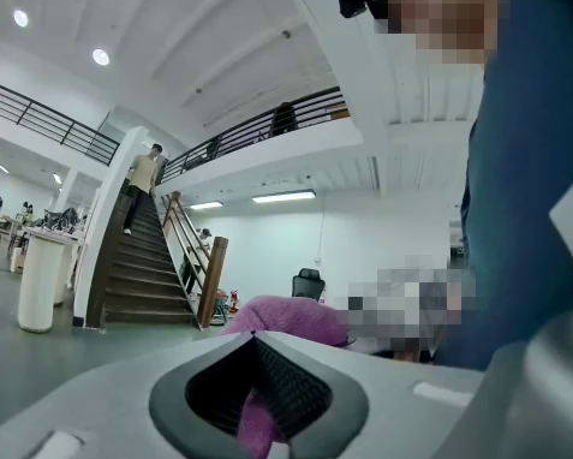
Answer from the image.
When you look at this photo, can you tell me which of the two, the surface at (234, 268) or the surface at (327, 153), is positioned farther away from the camera that took it?
the surface at (234, 268)
Estimate the camera's range to the surface at (157, 136). Use metres. Round it.
5.0 m
What's the distance from my viewpoint to the surface at (227, 177)? Use metres. Round it.
2.9 m
